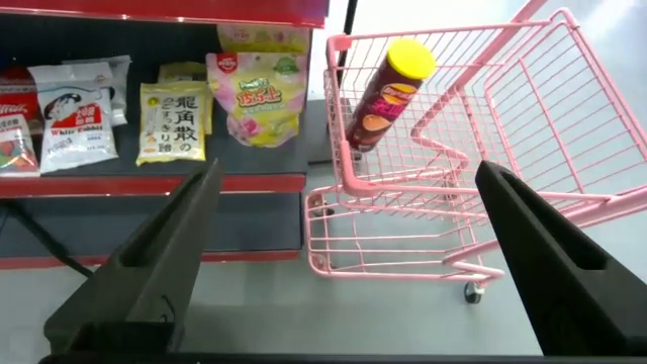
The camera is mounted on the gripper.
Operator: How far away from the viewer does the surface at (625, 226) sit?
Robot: Maybe 1.398 meters.
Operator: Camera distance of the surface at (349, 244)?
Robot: Roughly 1.154 meters from the viewpoint.
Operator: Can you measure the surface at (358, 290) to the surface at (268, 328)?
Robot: Best guess: 0.313 meters.
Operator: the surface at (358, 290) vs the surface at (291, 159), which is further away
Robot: I'd go with the surface at (358, 290).
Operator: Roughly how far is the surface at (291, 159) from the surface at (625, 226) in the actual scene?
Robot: 1.543 meters
